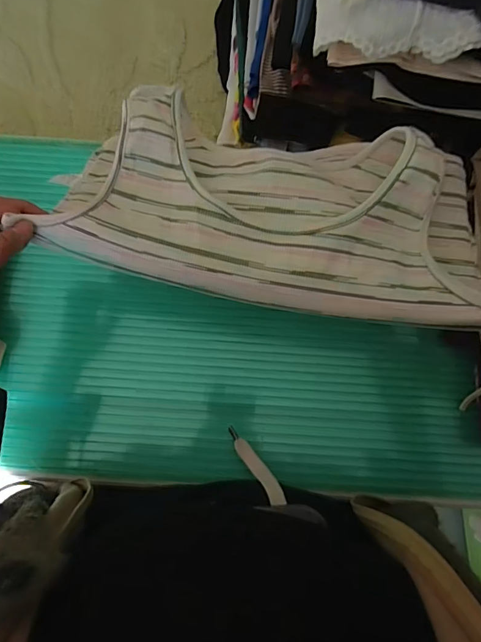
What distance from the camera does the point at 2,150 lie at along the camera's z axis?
21.54 inches

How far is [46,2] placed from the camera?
602mm

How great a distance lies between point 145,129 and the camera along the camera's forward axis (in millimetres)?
337

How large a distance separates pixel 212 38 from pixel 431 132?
364mm

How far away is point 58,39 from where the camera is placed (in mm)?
597

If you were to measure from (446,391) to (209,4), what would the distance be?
67.4 centimetres

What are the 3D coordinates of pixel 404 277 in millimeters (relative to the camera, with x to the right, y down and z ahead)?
(144, -38, 367)

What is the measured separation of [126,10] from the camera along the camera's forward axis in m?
0.607

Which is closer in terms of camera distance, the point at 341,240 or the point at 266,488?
the point at 341,240

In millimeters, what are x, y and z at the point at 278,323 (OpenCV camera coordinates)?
(65, 4, 713)

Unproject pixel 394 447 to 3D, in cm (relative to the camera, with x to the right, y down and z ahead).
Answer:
(22.9, 18.8, 63.0)

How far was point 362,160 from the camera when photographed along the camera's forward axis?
40.1 cm

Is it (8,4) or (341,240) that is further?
(8,4)

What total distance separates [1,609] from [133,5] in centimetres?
74.9

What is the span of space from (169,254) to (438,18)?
31.2cm

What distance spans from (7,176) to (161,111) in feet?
1.104

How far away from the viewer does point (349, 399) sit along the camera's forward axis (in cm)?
68.0

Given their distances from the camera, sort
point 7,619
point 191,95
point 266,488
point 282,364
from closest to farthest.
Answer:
1. point 7,619
2. point 266,488
3. point 191,95
4. point 282,364

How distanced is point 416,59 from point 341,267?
211 mm

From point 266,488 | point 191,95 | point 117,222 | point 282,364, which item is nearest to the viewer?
point 117,222

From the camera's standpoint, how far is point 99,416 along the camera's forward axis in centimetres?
62.7

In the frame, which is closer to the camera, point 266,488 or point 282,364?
point 266,488

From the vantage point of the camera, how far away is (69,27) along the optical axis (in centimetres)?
59.8
